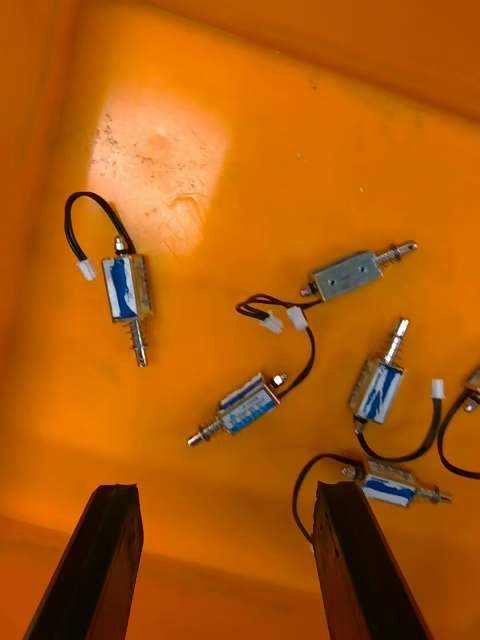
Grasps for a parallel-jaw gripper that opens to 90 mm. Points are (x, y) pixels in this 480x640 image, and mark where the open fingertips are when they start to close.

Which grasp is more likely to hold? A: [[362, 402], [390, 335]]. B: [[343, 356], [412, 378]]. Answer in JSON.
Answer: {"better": "B", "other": "too_narrow"}

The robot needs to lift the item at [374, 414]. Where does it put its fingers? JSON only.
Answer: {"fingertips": [[341, 361], [410, 385]]}

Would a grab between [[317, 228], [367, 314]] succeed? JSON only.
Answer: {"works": true}

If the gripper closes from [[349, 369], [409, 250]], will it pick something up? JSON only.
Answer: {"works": false, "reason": "finger_hits_object"}

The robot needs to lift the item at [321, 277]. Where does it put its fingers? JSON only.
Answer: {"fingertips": [[320, 237], [364, 305]]}

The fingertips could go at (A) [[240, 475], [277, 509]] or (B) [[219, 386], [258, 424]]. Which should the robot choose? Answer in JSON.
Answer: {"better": "B", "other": "misses"}

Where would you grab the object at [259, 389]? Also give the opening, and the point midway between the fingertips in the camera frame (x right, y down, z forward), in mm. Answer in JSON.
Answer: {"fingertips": [[206, 387], [250, 437]], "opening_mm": 36, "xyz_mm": [-1, 53, 203]}

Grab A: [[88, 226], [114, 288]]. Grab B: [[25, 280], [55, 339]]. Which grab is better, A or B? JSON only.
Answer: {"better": "A", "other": "misses"}

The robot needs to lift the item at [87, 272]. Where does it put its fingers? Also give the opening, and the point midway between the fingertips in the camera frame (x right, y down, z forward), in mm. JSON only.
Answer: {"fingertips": [[83, 209], [117, 304]], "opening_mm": 46, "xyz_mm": [-61, -24, 184]}

